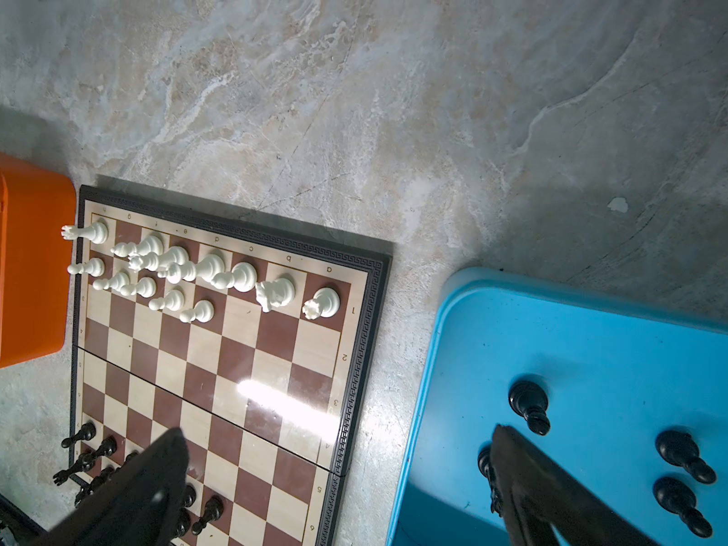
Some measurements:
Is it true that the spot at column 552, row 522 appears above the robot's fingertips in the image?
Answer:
no
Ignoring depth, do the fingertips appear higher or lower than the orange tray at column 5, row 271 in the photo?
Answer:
lower
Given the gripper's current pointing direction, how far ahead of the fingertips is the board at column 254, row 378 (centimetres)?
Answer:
roughly 11.1 centimeters
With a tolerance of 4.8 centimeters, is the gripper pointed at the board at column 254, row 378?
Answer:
no
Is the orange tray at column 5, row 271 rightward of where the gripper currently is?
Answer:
no
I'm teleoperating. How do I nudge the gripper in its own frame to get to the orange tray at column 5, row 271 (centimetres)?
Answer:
left 29.2 centimeters, then down 3.7 centimeters, then forward 18.4 centimeters
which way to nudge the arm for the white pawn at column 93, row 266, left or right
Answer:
left
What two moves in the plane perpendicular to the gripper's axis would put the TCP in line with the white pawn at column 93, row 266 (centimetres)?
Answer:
left 21.3 centimeters, then down 3.3 centimeters
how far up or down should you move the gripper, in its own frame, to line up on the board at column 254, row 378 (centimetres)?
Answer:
down 8.6 centimeters
